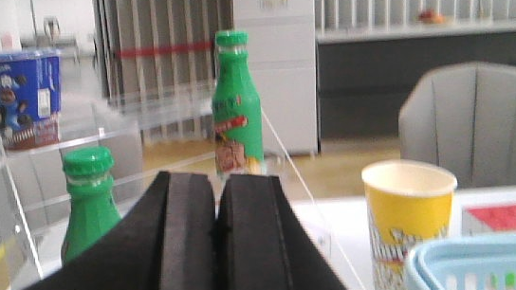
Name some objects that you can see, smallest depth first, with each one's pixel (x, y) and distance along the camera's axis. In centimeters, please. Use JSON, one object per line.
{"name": "green bottle", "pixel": [93, 210], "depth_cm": 40.9}
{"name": "green bottle", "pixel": [236, 104], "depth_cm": 58.3}

